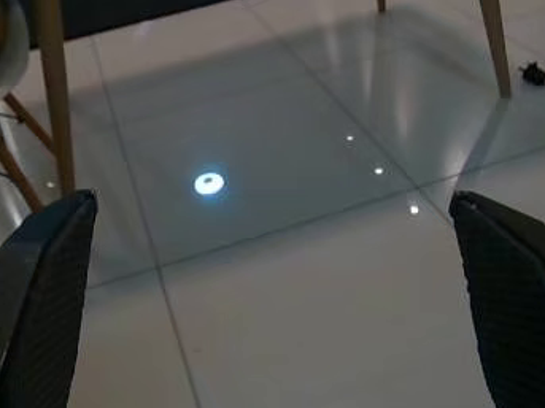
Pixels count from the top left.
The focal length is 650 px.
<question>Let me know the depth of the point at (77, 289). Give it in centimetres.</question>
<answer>Maybe 9.7 centimetres.</answer>
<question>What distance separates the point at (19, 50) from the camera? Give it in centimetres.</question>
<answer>It's about 114.6 centimetres away.</answer>
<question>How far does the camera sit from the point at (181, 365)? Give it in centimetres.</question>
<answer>It's roughly 108.9 centimetres from the lens.</answer>
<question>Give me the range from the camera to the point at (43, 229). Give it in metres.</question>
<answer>It's roughly 0.091 metres from the lens.</answer>
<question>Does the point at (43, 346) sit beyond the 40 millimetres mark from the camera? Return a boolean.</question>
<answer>True</answer>
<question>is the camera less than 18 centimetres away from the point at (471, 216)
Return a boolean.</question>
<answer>True</answer>
